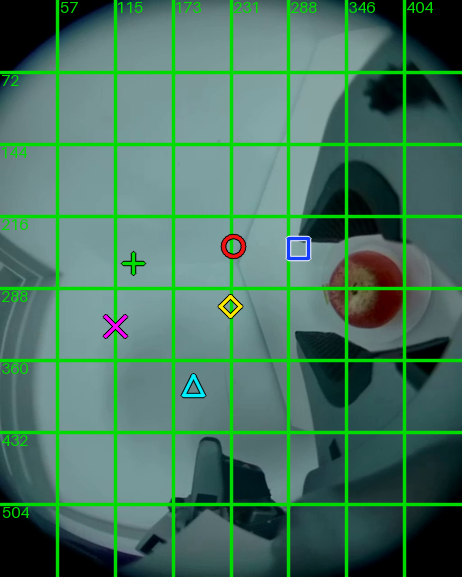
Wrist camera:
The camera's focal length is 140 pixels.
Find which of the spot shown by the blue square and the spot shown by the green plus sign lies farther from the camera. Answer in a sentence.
In terms of distance to the camera, between the spot shown by the blue square and the spot shown by the green plus sign the larger belongs to the spot shown by the green plus sign.

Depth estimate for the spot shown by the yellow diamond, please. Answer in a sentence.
The spot shown by the yellow diamond has a depth from the camera of 48.8 cm.

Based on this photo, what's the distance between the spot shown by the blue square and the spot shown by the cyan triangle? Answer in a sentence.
The spot shown by the blue square and the spot shown by the cyan triangle are 43.3 cm apart.

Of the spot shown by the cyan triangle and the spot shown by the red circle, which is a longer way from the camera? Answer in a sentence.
Seen from the camera, of the spot shown by the cyan triangle and the spot shown by the red circle the further one is the spot shown by the red circle.

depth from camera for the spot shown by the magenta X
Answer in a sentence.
The spot shown by the magenta X sits 35.5 cm from the camera.

